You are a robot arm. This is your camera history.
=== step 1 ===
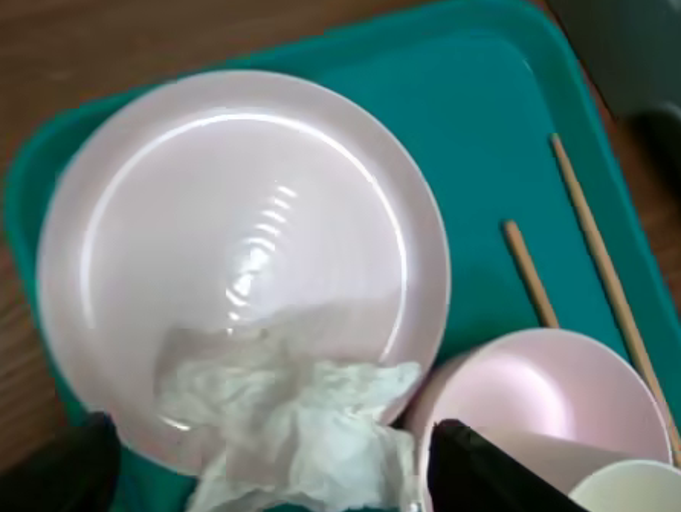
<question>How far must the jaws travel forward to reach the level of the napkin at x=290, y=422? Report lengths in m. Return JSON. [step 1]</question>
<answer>{"result_m": 0.105}</answer>
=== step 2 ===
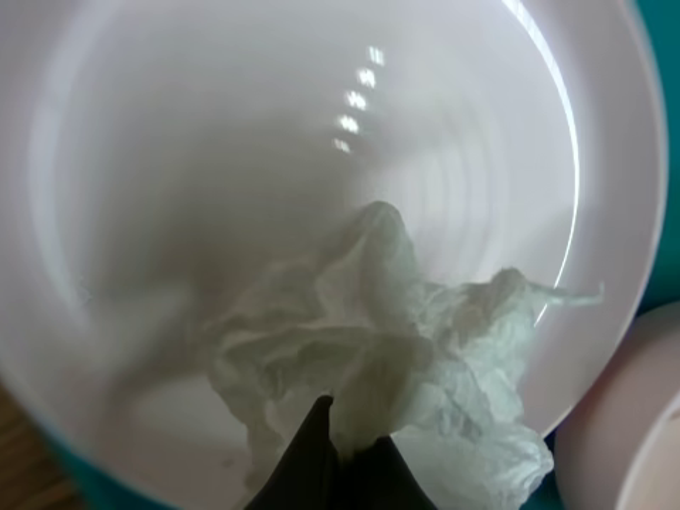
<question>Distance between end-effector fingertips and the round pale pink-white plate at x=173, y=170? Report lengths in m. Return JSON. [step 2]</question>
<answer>{"result_m": 0.079}</answer>
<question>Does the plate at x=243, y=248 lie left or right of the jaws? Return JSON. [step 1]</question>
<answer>{"result": "left"}</answer>
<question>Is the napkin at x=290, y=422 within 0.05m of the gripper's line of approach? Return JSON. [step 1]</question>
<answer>{"result": false}</answer>
